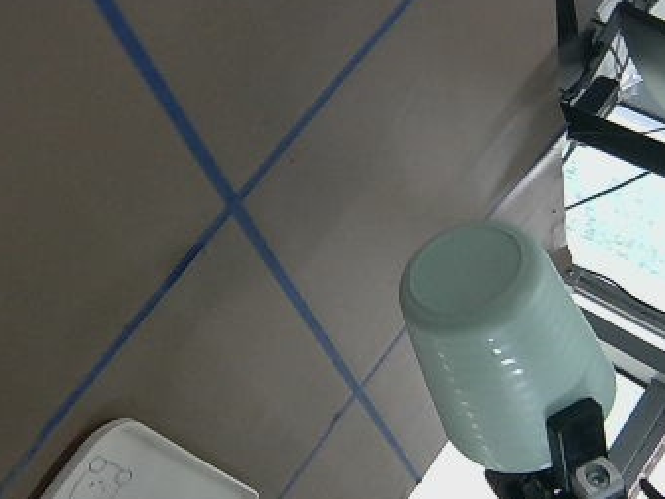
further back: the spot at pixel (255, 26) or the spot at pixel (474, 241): the spot at pixel (255, 26)
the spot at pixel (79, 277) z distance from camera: 56.8 cm
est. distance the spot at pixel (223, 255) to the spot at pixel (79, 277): 13.9 cm
